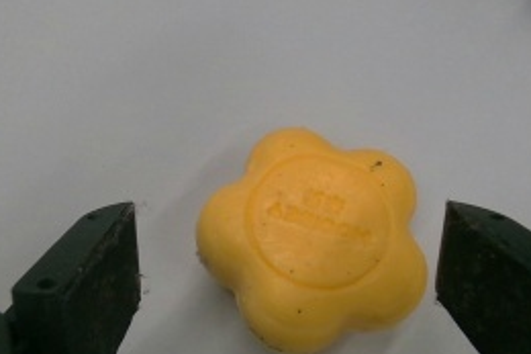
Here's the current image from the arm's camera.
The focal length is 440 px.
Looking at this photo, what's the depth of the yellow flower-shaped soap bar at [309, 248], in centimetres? 11.2 cm
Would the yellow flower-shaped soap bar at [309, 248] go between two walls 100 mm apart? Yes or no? yes
